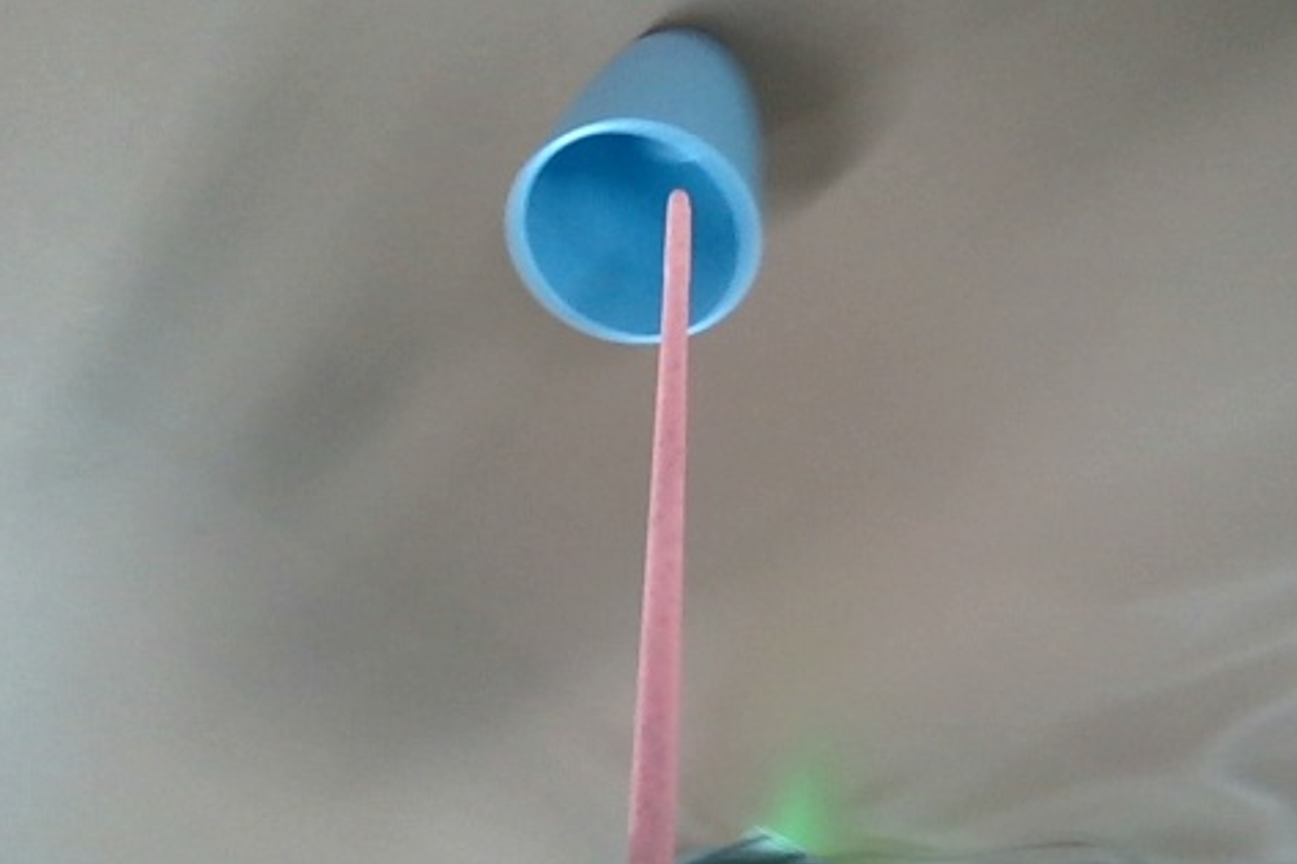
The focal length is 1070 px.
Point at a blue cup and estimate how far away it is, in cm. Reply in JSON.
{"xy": [667, 122], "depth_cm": 32.0}
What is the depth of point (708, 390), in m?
0.509
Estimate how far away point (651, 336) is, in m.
0.368
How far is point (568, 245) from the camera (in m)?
0.373
